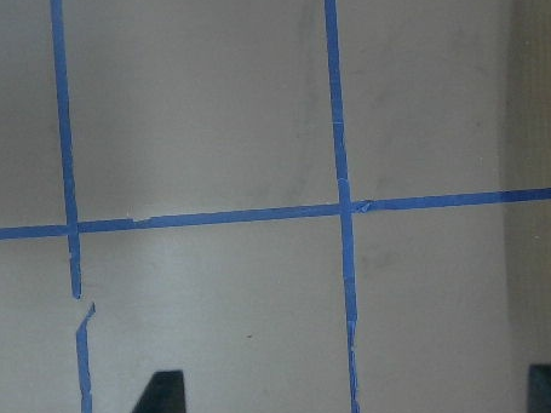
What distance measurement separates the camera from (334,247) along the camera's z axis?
1.651 feet

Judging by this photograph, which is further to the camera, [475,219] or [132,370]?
[132,370]

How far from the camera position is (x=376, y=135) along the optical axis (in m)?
0.492

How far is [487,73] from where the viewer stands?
482 mm

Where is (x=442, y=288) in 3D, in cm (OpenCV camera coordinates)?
(15.0, 7.4, 50.0)

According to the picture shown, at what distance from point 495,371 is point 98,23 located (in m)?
0.471

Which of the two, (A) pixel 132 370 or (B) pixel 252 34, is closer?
(B) pixel 252 34

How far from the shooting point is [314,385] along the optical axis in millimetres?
515

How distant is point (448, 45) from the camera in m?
0.482

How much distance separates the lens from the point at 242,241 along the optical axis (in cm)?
50.8

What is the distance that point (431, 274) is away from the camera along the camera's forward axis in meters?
0.499

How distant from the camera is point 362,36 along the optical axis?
486 millimetres

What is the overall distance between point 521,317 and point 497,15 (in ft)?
0.888

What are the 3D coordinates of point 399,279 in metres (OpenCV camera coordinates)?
(0.111, 0.065, 0.502)

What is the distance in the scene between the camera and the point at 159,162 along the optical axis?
19.96 inches

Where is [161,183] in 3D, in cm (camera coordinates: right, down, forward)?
(-10.1, -2.1, 50.8)

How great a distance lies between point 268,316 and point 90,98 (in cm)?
25.1

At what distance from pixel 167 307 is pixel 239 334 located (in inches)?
2.71

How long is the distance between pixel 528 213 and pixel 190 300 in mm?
312

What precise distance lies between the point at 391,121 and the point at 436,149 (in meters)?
0.047
